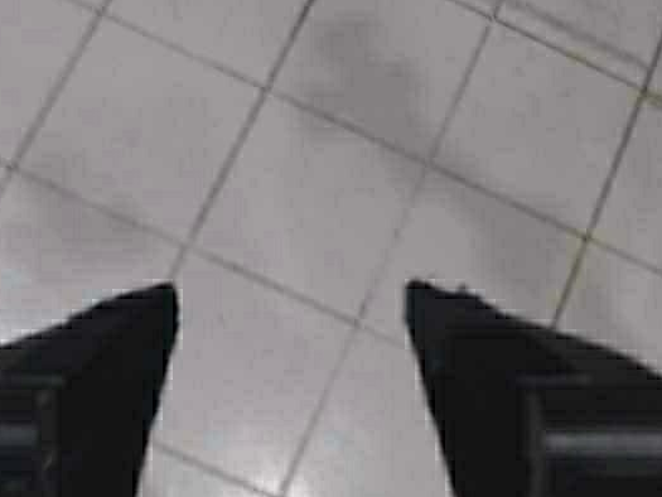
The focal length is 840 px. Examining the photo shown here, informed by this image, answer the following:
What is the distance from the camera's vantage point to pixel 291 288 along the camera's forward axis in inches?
48.74

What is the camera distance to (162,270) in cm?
121.5

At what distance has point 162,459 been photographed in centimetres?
116.9

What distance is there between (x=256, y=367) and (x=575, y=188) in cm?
56.2

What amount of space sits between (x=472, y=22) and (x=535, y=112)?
0.174 meters

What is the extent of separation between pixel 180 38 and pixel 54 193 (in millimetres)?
301

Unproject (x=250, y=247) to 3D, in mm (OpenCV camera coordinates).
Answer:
(-119, -1, 1237)

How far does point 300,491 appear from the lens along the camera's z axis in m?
1.184

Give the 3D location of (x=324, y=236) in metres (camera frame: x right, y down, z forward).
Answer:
(-0.009, -0.018, 1.256)

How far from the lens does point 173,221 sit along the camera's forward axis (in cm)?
122.6

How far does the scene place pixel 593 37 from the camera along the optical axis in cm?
135.1

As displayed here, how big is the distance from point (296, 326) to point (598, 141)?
0.553 m

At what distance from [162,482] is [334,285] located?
1.234 feet

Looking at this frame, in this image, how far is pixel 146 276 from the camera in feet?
3.963

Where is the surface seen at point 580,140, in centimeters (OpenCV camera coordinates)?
(38.9, -16.8, 132.1)

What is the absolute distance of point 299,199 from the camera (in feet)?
4.127

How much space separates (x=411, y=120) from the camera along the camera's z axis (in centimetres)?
129.7

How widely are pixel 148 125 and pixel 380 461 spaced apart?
1.969 ft
